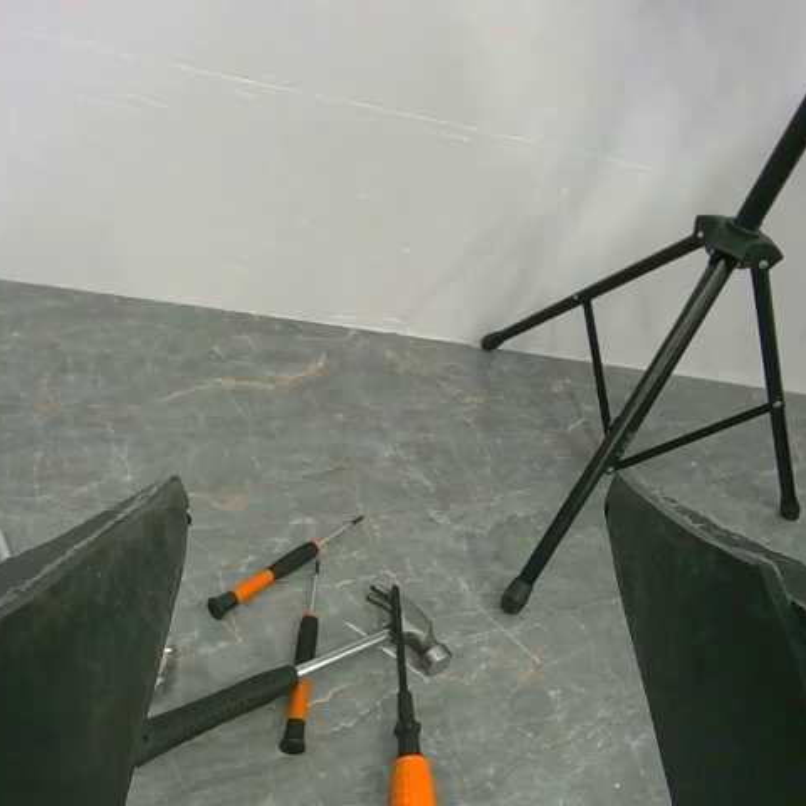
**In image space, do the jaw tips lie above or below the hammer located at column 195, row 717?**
above

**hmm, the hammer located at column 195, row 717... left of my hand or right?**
left

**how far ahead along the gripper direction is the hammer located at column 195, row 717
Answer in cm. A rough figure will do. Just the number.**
4

